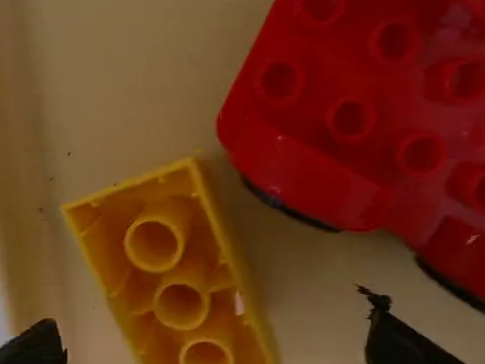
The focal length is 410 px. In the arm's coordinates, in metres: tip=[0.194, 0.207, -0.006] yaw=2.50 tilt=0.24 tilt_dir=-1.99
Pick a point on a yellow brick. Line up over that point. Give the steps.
Yellow brick: pixel (247, 326)
Where the gripper would land: (215, 329)
Error right in the image ≈ 0.008 m
Error up in the image ≈ -0.001 m
Image right, in the arm's axes = (cos(yaw), sin(yaw)) = (cos(2.50), sin(2.50)) = (-0.801, 0.598)
Image up, in the arm's axes = (-sin(yaw), cos(yaw)) = (-0.598, -0.801)
Move = error right * image right + error up * image up = 0.008 * (-0.801, 0.598) + (-0.001) * (-0.598, -0.801) = (-0.006, 0.006) m
New position = tip + move = (0.194, 0.207) + (-0.006, 0.006) = (0.188, 0.213) m
Distance to move = sqrt((-0.006)^2 + 0.006^2) = 0.008 m
Lined up before moving (within 0.02 m)? 0.008 < 0.02, so yes
